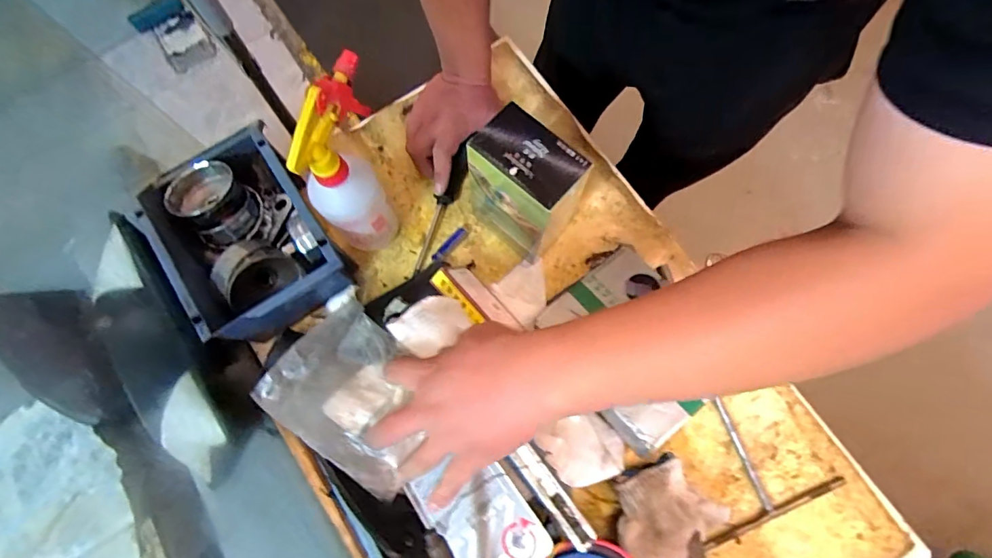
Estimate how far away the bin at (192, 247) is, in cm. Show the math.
Endpoints: (191, 157), (289, 326)
Actual span ≈ 22.2 cm
Apparent span = √((289 − 191)² + (326 − 157)²) = 195 px
Focal length ≈ 480 px
Depth = focal length × actual span / apparent span = 480 × 22.2 / 195 = 54.6 cm
